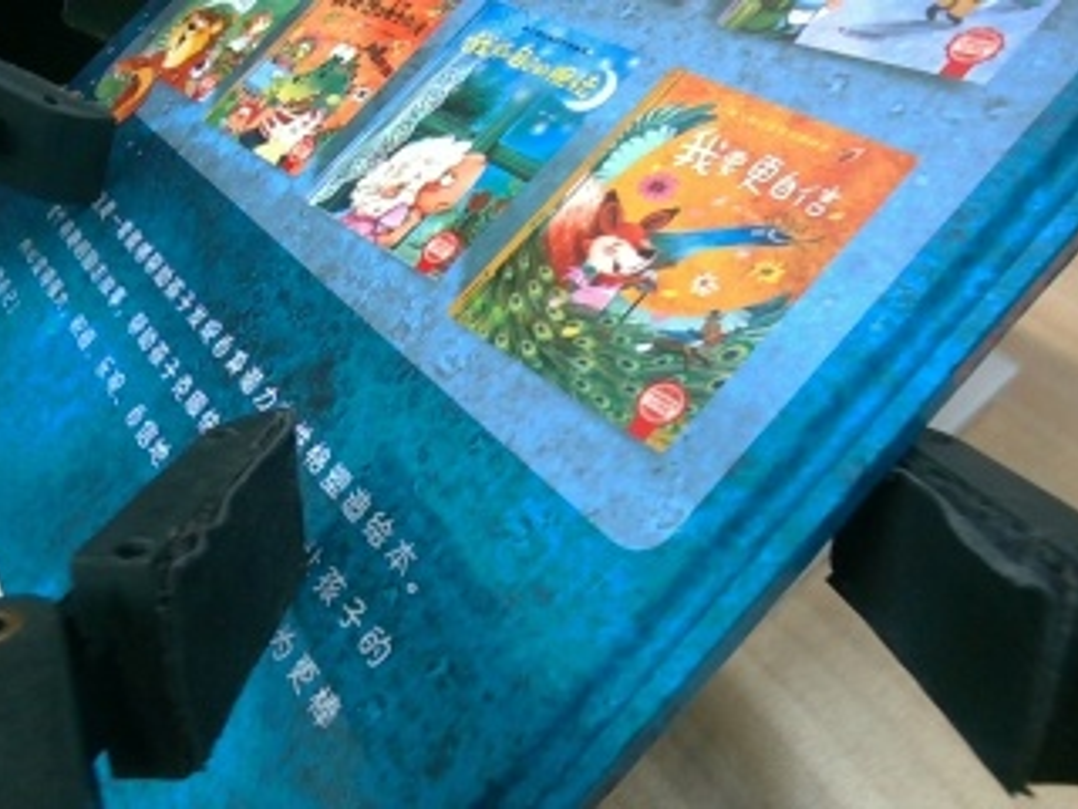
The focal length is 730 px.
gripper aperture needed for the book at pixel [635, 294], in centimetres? 4.5 centimetres
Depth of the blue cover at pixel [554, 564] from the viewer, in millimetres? 80 millimetres
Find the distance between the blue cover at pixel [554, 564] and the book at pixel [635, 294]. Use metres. 0.034 metres
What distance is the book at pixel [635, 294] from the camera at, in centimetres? 8.9 centimetres
